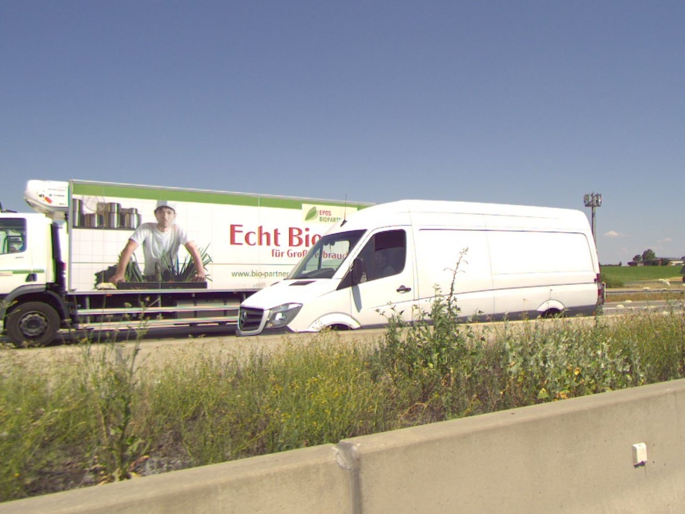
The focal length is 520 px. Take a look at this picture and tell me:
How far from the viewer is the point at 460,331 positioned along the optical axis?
3.92 m

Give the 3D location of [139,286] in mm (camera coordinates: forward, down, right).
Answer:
(12600, 686, -4855)

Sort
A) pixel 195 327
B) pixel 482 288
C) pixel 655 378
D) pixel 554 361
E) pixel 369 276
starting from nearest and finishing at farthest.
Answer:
pixel 554 361 < pixel 655 378 < pixel 369 276 < pixel 482 288 < pixel 195 327

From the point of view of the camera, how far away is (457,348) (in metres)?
3.59

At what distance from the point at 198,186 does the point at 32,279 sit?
13.8 ft

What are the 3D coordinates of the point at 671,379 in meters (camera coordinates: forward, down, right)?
(3.00, 0.70, 1.97)

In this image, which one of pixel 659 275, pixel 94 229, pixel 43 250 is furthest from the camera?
pixel 94 229

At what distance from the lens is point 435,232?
331 inches

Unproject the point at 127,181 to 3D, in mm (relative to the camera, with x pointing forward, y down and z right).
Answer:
(12581, -1742, -5116)

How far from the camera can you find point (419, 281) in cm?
778

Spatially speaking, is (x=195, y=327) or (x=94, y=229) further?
(x=195, y=327)

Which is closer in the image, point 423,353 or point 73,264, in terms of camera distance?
point 423,353

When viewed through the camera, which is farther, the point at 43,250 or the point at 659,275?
the point at 43,250

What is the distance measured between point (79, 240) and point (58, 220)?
60cm

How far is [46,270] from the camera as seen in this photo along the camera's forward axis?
38.8 feet

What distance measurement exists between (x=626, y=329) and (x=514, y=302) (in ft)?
13.1

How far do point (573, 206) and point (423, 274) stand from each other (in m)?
4.08

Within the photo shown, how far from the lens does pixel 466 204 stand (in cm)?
851

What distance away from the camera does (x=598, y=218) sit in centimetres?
1010

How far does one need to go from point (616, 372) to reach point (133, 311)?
2741 millimetres

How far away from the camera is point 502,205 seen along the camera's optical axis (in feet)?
29.1

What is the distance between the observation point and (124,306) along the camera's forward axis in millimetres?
2206

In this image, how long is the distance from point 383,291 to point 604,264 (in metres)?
5.25
